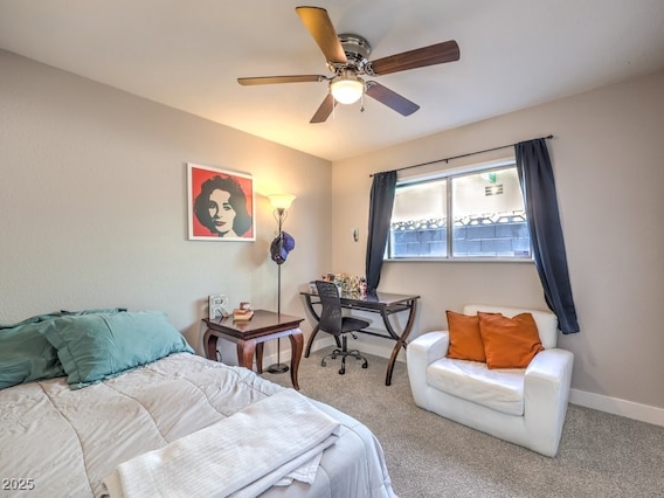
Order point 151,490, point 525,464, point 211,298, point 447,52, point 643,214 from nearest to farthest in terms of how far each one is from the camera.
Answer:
1. point 151,490
2. point 447,52
3. point 525,464
4. point 643,214
5. point 211,298

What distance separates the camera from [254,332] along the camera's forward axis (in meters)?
2.55

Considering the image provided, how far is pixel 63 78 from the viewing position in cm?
224

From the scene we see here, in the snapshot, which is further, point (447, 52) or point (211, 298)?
point (211, 298)

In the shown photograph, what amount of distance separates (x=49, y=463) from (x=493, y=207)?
3.42 m

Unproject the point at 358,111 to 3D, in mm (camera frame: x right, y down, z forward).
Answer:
(245, -1246, 2757)

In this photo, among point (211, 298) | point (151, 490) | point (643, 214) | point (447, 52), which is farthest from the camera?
point (211, 298)

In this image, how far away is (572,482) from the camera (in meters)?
1.64

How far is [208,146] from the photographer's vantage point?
3018 mm

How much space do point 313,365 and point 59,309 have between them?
2294 mm

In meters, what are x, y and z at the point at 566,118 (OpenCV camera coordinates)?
(1.98, -1.10, 2.50)

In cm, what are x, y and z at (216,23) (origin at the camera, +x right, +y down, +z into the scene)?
(-65, -128, 176)

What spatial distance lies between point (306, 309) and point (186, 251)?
168cm

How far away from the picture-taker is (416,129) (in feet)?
10.4

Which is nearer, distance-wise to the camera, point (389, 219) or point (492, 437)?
point (492, 437)

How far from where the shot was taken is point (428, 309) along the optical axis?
336 centimetres

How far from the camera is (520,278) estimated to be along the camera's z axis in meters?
2.73

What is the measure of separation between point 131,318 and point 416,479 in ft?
6.74

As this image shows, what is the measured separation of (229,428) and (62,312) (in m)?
1.80

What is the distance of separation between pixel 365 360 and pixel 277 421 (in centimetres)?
233

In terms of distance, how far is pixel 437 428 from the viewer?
2190mm

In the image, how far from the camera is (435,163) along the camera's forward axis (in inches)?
130

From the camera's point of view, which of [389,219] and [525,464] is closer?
[525,464]
